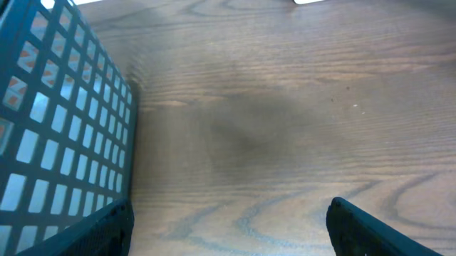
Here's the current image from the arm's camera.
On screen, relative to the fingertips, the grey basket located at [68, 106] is higher.
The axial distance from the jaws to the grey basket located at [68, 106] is 15.2 centimetres.
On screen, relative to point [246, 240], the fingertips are higher.
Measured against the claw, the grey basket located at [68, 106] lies left.
